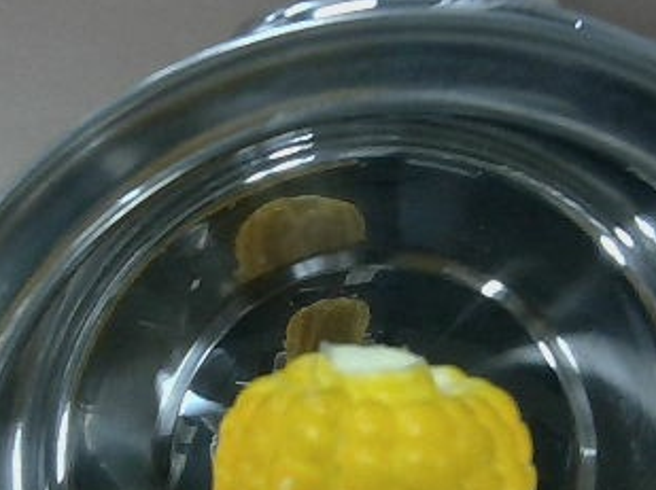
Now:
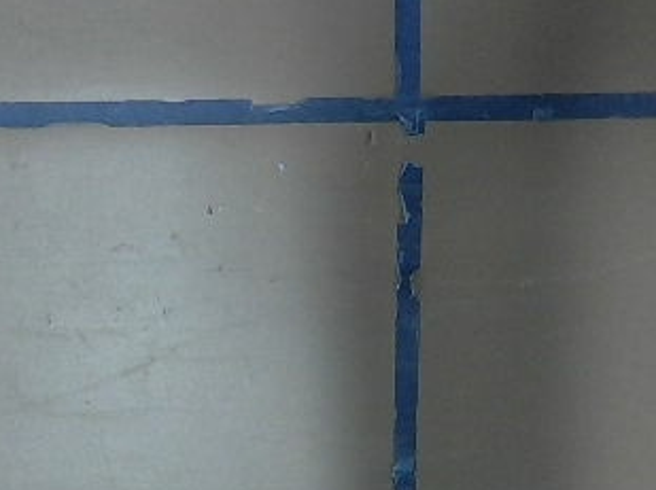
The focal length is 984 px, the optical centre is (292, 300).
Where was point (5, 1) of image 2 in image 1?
out of view
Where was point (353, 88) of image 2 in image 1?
out of view
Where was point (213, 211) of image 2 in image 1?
out of view
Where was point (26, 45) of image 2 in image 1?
out of view
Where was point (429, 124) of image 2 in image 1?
out of view
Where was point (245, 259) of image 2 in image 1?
out of view
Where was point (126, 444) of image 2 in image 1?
out of view
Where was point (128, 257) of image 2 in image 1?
out of view
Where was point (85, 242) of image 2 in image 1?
out of view
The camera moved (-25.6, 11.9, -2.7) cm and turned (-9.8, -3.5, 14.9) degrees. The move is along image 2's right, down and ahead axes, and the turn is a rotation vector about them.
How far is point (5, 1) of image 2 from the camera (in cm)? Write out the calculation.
In image 1: out of view, so can't triangulate
Estimated depth ≈ 37.7 cm
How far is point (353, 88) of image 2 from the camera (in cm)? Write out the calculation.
In image 1: out of view, so can't triangulate
Estimated depth ≈ 38.6 cm
